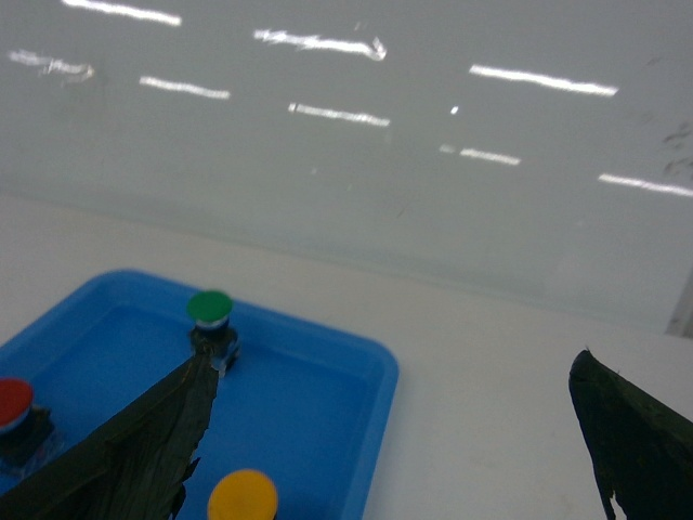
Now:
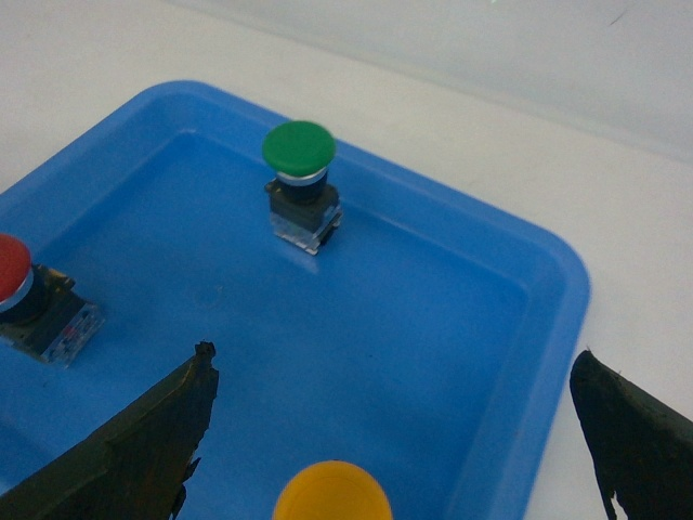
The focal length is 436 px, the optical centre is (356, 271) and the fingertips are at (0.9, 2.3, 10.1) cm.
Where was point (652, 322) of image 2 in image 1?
[445, 388]
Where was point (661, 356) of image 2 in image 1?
[452, 409]
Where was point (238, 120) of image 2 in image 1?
[162, 292]
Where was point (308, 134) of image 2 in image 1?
[215, 297]
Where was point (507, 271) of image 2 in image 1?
[352, 369]
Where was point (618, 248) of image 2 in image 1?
[422, 346]
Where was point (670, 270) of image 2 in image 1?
[455, 355]
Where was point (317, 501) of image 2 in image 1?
[233, 492]
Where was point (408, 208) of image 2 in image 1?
[286, 338]
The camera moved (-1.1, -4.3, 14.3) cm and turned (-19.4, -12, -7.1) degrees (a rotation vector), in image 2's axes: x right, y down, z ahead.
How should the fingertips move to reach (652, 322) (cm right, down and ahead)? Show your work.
Same point in image 1: (445, 388)
Lens distortion: small
With the camera's turn undone = (445, 388) rotated by (19.4, 12, 7.1) degrees = (534, 256)
Parallax in x = 534 - 652 = -118 px
Pixels from centre = 534 - 356 = 178 px
Depth = (focal length · move right - pixels from centre · move ahead) / parallax = (436 · (-1.1) - 178 · 14.3) / (-118) = (-479.6 - 2545.4) / (-118) = -3025 / (-118) = 25.6 cm
Right of the camera ≈ 17.5 cm
Down from the camera ≈ 3.0 cm
Offset = (right, down, depth) - fingertips = (17.5, 3.0, 25.6) - (0.9, 2.3, 10.1) = (16.6, 0.7, 15.5) cm
Would closing now pinch that exact spot? no
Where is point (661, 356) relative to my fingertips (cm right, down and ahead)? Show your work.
Same point in image 1: (452, 409)
Lens distortion: small
With the camera's turn undone = (452, 409) rotated by (19.4, 12, 7.1) degrees = (537, 277)
Parallax in x = 537 - 661 = -124 px
Pixels from centre = 537 - 356 = 181 px
Depth = (focal length · move right - pixels from centre · move ahead) / parallax = (436 · (-1.1) - 181 · 14.3) / (-124) = (-479.6 - 2588.3) / (-124) = -3067.9 / (-124) = 24.7 cm
Right of the camera = (x - centre x) · depth / focal length = (661 - 356) · 24.7 / 436 = 17.3 cm
Down from the camera = (y - centre y) · depth / focal length = (356 - 271) · 24.7 / 436 = 4.8 cm
Offset = (right, down, depth) - fingertips = (17.3, 4.8, 24.7) - (0.9, 2.3, 10.1) = (16.4, 2.5, 14.6) cm
Would closing now pinch that exact spot? no
